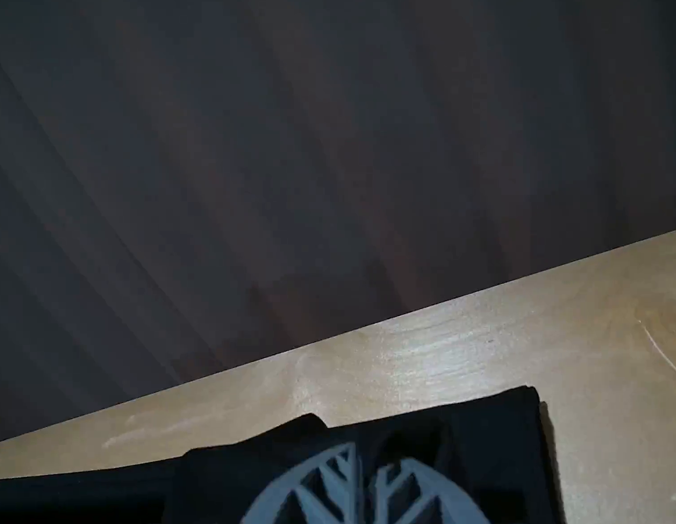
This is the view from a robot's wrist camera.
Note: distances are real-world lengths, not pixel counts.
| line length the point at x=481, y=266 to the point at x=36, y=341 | 1158 millimetres. |
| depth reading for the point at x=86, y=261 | 967 millimetres. |
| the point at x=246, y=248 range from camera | 914 millimetres. |
